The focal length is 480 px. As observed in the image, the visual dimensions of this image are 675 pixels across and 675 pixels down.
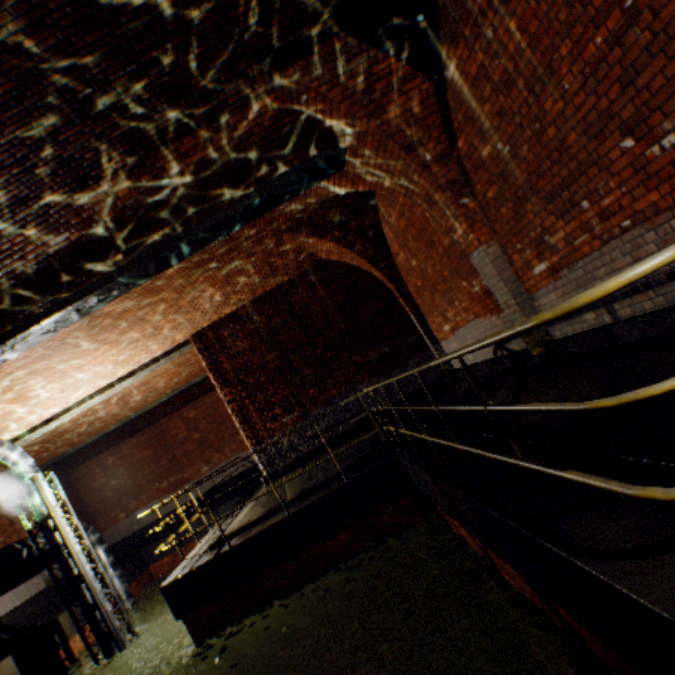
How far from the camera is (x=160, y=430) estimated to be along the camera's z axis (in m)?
20.5

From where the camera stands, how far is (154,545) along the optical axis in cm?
1757

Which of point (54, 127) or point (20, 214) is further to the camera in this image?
point (20, 214)

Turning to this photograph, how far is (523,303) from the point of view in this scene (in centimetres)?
663

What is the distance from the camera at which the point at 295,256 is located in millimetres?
10845

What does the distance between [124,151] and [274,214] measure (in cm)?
353

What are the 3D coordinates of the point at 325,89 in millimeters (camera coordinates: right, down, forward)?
(-174, -2749, 5678)

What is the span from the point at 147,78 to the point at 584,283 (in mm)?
4804

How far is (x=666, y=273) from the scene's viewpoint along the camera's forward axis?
14.4ft

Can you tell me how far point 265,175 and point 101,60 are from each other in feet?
8.96

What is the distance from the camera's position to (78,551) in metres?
10.3

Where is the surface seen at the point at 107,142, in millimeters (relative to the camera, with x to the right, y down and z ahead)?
(-2324, -1920, 4807)

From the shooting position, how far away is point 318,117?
613cm

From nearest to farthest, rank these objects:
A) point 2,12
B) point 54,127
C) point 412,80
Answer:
1. point 2,12
2. point 54,127
3. point 412,80

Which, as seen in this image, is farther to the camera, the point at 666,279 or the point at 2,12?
the point at 666,279

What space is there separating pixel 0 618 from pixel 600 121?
17.4 metres

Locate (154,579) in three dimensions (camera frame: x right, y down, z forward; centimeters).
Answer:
(-717, 949, 1732)

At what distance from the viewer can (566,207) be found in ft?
16.8

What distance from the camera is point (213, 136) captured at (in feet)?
18.3

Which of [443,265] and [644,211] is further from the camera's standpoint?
[443,265]

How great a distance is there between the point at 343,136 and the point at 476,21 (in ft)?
6.56

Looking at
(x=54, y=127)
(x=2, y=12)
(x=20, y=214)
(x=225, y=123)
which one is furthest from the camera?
(x=225, y=123)

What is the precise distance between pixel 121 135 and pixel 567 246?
473cm
